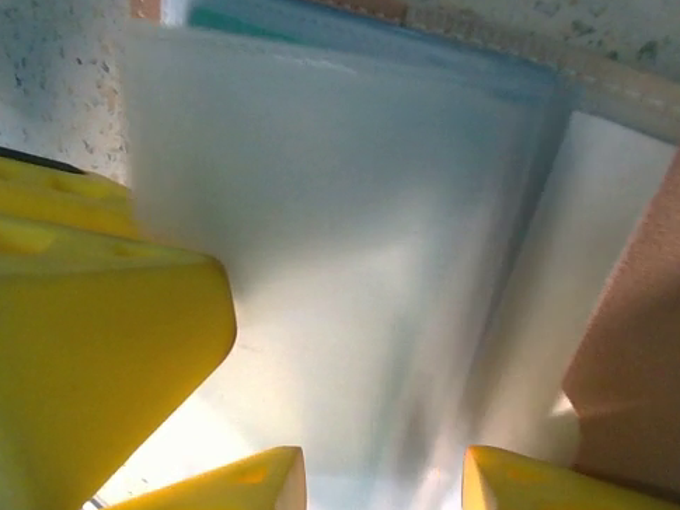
Estimate how far from the lens pixel (370,80) is. Answer in inches. Format: JSON Answer: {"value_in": 2.9}
Distance from pixel (260,471) to pixel (429,428)? Answer in inches. Format: JSON Answer: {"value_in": 1.1}
Out of pixel (34,474) and pixel (316,477), which one is the farther away? Format: JSON Answer: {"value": "pixel (316,477)"}
I'd like to know which is nearer the camera: pixel (429,428) or pixel (226,419). Format: JSON Answer: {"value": "pixel (429,428)"}
What's the straight distance from pixel (226,419) over to pixel (278,67)? Answer in inches. Format: JSON Answer: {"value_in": 3.2}
